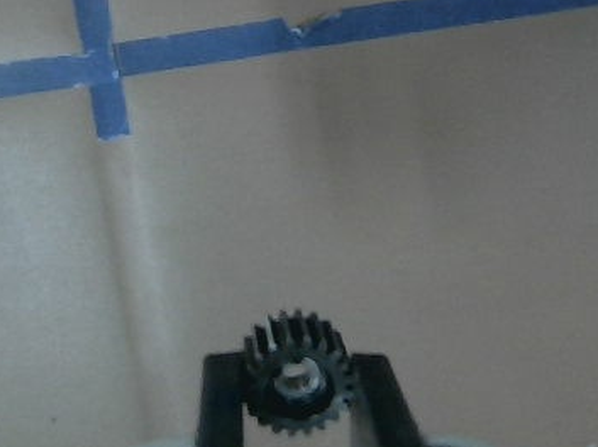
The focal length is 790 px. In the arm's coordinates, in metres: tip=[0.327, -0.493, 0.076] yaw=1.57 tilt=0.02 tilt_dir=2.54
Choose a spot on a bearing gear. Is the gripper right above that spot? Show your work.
Bearing gear: pixel (292, 368)
Where the gripper would land: (295, 403)
Gap right in the picture ~ -0.001 m
Gap up in the picture ~ 0.011 m
Picture right, in the arm's axes = (cos(yaw), sin(yaw)) = (cos(1.57), sin(1.57)) = (0.001, 1.000)
Picture up, in the arm's axes = (-sin(yaw), cos(yaw)) = (-1.000, 0.001)
Move = gap right * picture right + gap up * picture up = -0.001 * (0.001, 1.000) + 0.011 * (-1.000, 0.001) = (-0.011, -0.001) m
New position = tip + move = (0.327, -0.493) + (-0.011, -0.001) = (0.316, -0.494) m
Distance to move = sqrt((-0.011)**2 + (-0.001)**2) = 0.011 m
Lined up (within 0.02 m)? 0.011 < 0.02, so yes
